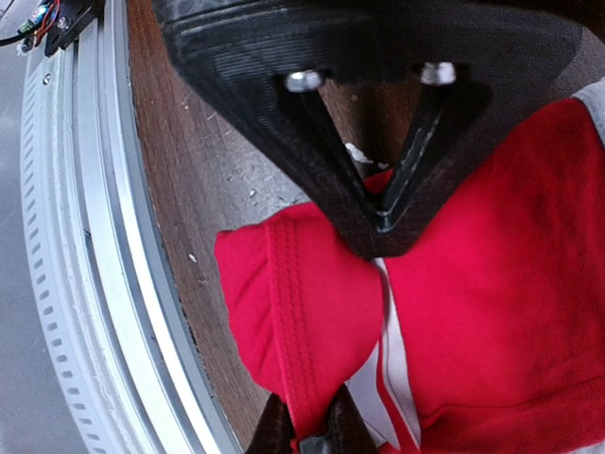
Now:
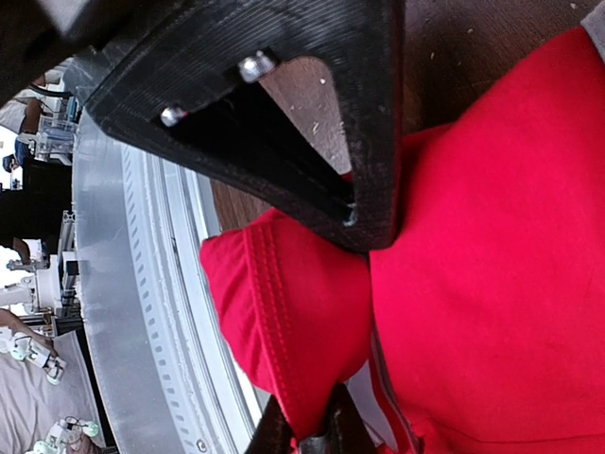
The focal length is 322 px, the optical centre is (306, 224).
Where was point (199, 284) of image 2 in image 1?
[123, 283]
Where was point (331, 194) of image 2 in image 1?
moved
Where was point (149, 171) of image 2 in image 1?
[60, 152]
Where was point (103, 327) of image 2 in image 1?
out of view
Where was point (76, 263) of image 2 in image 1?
out of view
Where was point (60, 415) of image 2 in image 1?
out of view
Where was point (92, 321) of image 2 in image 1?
out of view
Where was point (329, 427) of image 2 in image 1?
on the gripper
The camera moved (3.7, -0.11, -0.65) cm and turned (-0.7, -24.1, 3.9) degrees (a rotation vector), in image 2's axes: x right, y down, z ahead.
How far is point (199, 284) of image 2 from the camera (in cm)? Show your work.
Match in image 1: (123, 283)
Lens distortion: too large to triangulate
Depth: about 17.7 cm
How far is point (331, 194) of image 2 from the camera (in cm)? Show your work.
Match in image 1: it moved, so can't triangulate
Depth: about 8.5 cm
